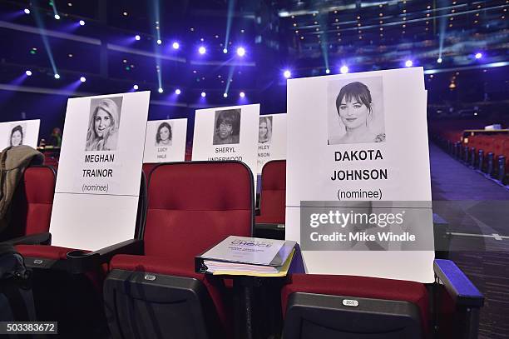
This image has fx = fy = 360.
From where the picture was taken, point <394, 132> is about 1.47 m away.
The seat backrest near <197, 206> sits 1.67 m from the camera.
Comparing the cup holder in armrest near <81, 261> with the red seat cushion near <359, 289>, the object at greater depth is the cup holder in armrest.
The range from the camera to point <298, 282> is 1.11 m.
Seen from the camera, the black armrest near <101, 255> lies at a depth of 1.42 m.
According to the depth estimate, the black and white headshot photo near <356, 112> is 1.51 m from the camera.
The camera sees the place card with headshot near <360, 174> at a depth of 1.49 m.
